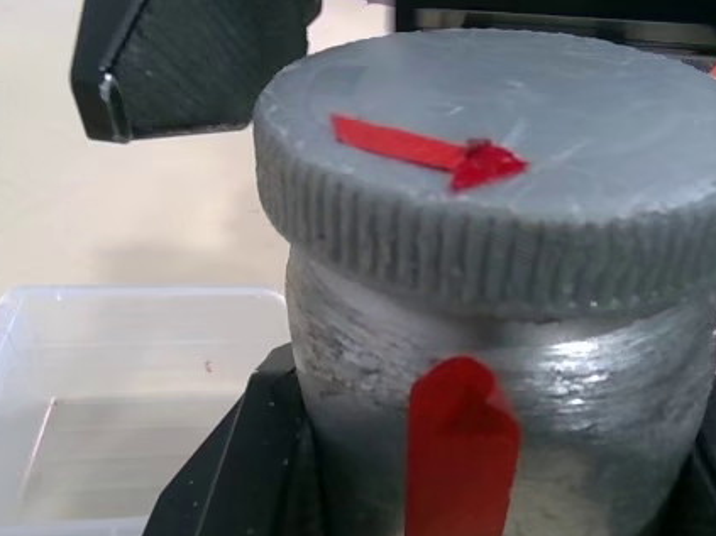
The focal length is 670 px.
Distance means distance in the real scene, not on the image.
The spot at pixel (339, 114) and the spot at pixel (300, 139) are 6 millimetres apart.
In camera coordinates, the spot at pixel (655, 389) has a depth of 56 millimetres.
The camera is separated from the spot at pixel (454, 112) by 63 millimetres.
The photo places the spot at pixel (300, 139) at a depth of 58 millimetres.
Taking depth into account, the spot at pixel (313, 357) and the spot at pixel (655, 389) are 32 millimetres apart.
